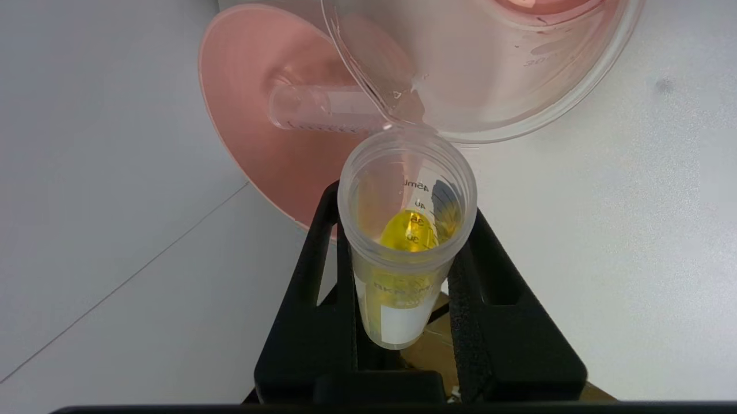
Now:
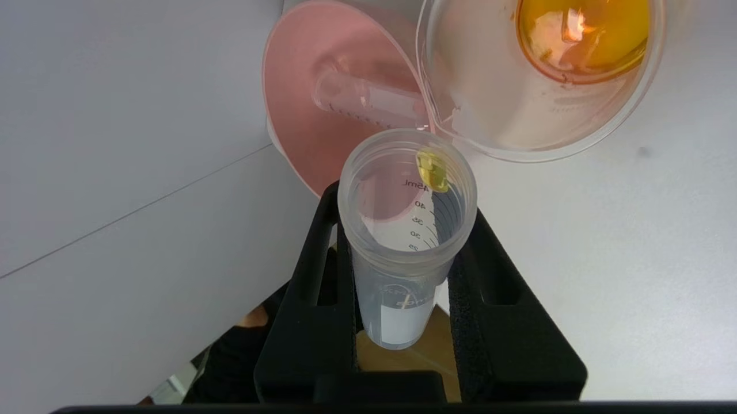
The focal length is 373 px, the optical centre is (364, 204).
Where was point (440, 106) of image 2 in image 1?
[383, 94]
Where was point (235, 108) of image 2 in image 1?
[204, 148]
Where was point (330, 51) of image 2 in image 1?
[275, 63]
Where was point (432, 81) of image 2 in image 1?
[363, 65]
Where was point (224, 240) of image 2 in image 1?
[236, 284]
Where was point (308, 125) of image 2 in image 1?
[275, 149]
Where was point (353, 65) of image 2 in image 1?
[304, 73]
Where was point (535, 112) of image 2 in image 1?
[517, 73]
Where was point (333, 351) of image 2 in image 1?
on the gripper
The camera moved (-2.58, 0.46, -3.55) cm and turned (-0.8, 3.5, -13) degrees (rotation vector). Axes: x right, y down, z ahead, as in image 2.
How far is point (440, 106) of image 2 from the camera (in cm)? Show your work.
Same point in image 1: (383, 94)
Lens distortion: small
Corrected for the turn = (383, 94) rotated by (0.8, -3.5, 13) degrees = (385, 93)
Parallax in x = 385 − 440 = -55 px
Pixels from centre = 385 − 364 = 21 px
Depth = (focal length × move right − pixels from centre × move ahead) / parallax = (373 × (-2.58) − 21 × (-3.55)) / (-55) = (-962.34 − (-74.55)) / (-55) = -887.79 / (-55) = 16.1 cm
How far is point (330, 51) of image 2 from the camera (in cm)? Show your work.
Same point in image 1: (275, 63)
Lens distortion: small
Corrected for the turn = (275, 63) rotated by (0.8, -3.5, 13) degrees = (286, 36)
Parallax in x = 286 − 330 = -44 px
Pixels from centre = 286 − 364 = -78 px
Depth = (focal length × move right − pixels from centre × move ahead) / parallax = (373 × (-2.58) − (-78) × (-3.55)) / (-44) = (-962.34 − 276.9) / (-44) = -1239.24 / (-44) = 28.2 cm
